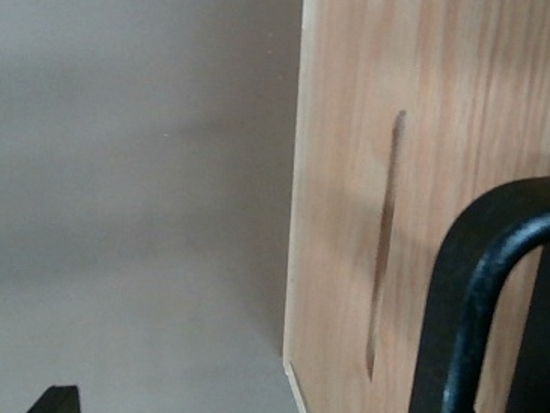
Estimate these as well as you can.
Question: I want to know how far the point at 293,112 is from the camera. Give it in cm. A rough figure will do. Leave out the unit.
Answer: 36

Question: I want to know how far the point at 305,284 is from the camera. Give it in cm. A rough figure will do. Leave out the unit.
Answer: 37

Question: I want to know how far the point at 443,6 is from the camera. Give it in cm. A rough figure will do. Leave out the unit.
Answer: 18

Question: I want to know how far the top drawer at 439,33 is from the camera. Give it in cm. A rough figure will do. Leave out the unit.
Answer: 19

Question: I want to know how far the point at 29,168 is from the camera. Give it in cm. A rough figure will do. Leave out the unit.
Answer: 34

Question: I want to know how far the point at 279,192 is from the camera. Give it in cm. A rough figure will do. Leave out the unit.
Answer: 38

